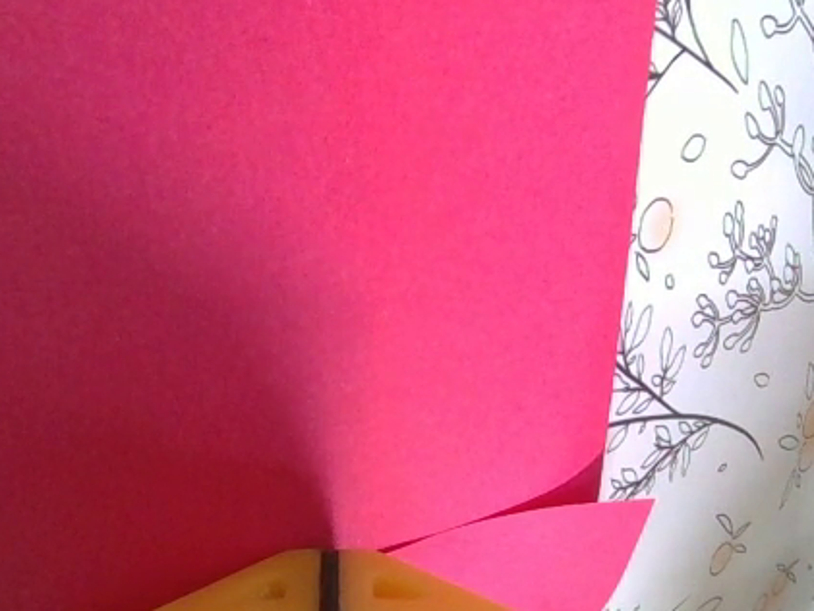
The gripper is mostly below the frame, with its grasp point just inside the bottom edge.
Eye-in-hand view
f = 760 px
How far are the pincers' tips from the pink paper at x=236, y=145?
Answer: roughly 6 cm
